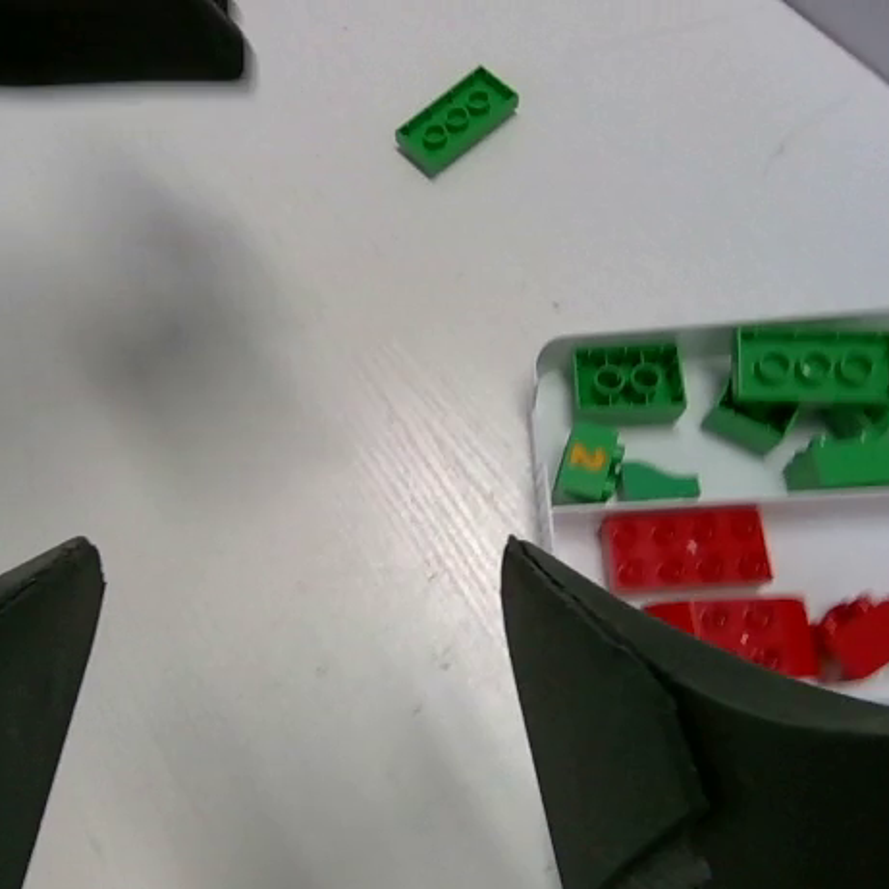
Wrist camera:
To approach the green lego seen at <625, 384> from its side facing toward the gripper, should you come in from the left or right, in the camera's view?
Left
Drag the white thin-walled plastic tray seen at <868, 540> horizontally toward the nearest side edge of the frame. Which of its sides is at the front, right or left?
Right
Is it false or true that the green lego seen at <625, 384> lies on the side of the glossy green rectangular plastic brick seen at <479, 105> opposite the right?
False
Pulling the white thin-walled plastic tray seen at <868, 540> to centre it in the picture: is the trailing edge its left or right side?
Right
